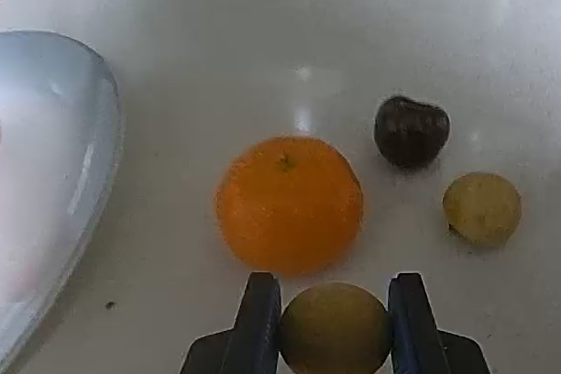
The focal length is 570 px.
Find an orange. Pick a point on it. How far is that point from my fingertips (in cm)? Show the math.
Where the fingertips would meet: at (332, 293), depth ~ 13.1 cm
Orange: at (286, 201), depth ~ 16.9 cm
Ahead = object depth - fingertip depth = 16.9 - 13.1 = 3.8 cm
Right of the fingertips ~ -1.4 cm
Down from the fingertips ~ -1.8 cm
Straight-line distance = sqrt(ahead**2 + right**2 + down**2) = sqrt(3.8**2 + (-1.4)**2 + (-1.8)**2) = 4.4 cm
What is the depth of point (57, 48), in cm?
24.0
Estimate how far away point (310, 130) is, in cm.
23.5
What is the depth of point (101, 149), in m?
0.203
